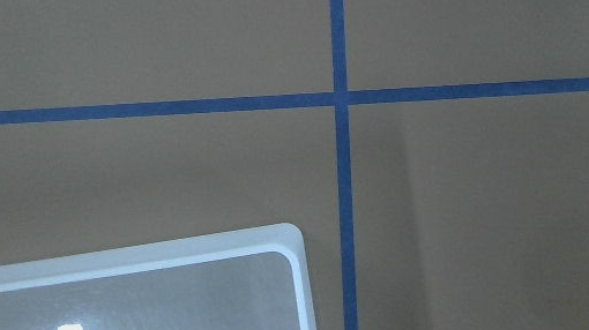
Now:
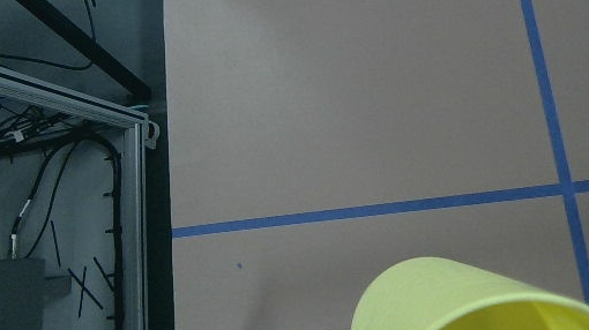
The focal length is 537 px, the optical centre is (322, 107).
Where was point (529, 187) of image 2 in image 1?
[298, 94]
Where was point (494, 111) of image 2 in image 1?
out of view
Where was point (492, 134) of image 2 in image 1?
[263, 26]
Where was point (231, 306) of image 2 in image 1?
out of view
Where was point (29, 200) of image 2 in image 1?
out of view
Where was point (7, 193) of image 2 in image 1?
out of view
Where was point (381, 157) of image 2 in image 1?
[123, 44]
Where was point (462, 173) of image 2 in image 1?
[223, 72]
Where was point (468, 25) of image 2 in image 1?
out of view
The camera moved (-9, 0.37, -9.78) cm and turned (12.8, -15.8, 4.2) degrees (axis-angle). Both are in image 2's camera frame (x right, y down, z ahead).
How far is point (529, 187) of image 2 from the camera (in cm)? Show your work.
In image 1: (298, 94)
Lens distortion: small
Corrected for the turn = (298, 94) rotated by (-12.8, 15.8, -4.2) degrees = (454, 214)
Disparity in x = 454 - 529 = -75 px
Pixels from centre = 454 - 322 = 132 px
Depth = (focal length * move right - pixels from centre * move ahead) / disparity = (537 * (-9) - 132 * (-9.78)) / (-75) = (-4833 - (-1290.96)) / (-75) = -3542.04 / (-75) = 47.2 cm
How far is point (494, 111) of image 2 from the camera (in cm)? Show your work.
In image 1: out of view, so can't triangulate
Estimated depth ~ 49.7 cm
